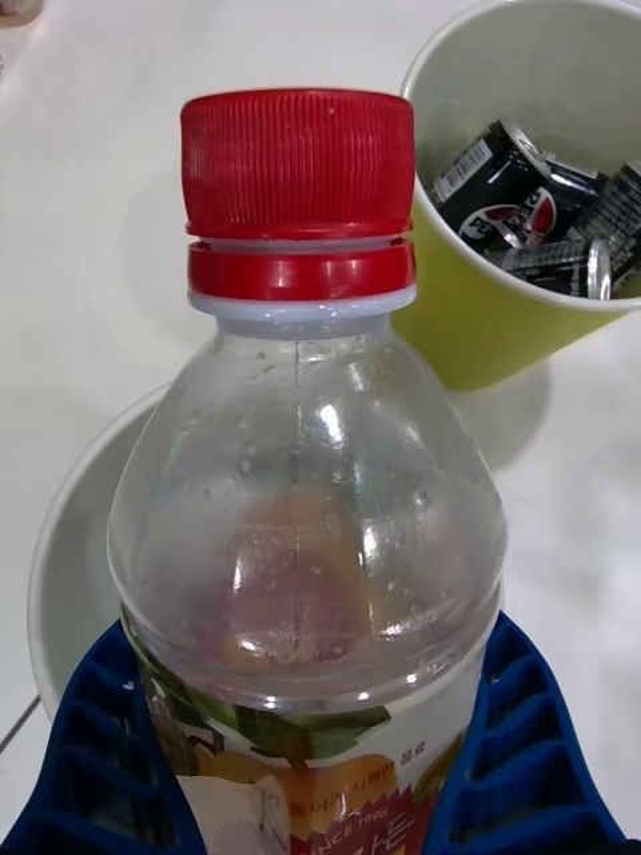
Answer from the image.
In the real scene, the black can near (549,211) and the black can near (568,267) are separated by 9.1 cm, point to point.
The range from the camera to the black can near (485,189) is 34.4 cm.
